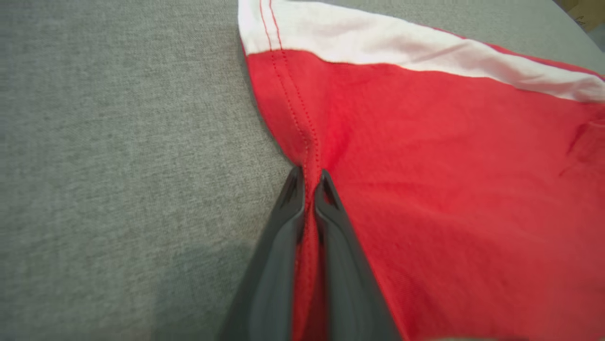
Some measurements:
> Is the spot at pixel (175, 106) out past 4.4 cm from the camera?
Yes.
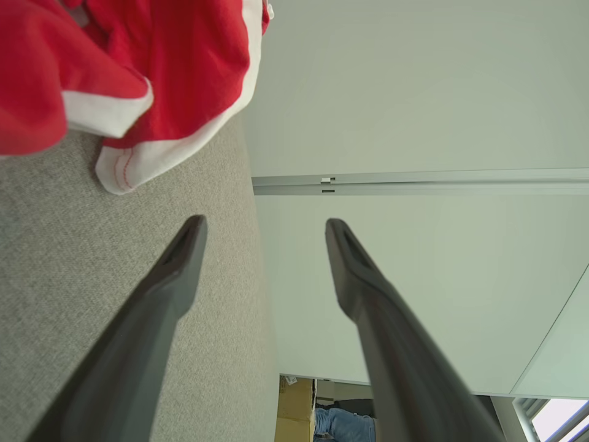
> Is the white hem located at (134, 166) out past 27 cm from the camera?
No.
